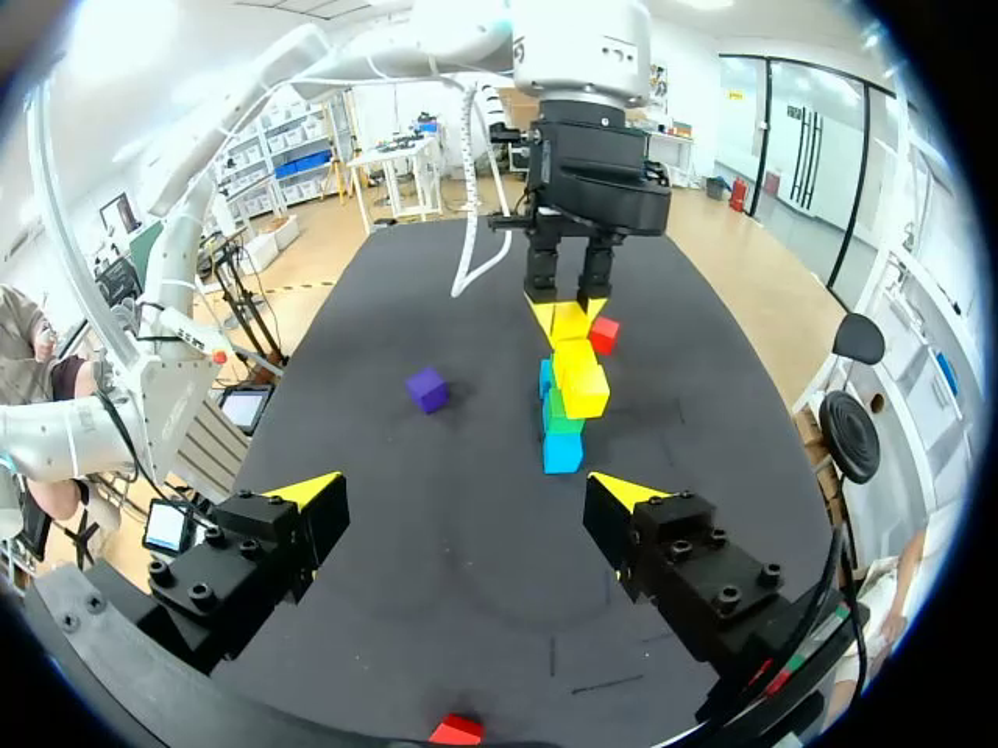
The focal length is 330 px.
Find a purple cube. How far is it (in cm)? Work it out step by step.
Location: (428, 387)
Endpoints: (416, 374), (442, 407)
Size in pixels = sqrt((442 - 416)^2 + (407 - 374)^2) = 42 px
Physical size: about 4.4 cm
Distance from the camera = focal length * physical size / size in pixels = 330 * 4.4 / 42 = 34.6 cm
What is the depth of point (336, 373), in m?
0.395
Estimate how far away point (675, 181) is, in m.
3.352
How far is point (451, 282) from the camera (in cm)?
51.7
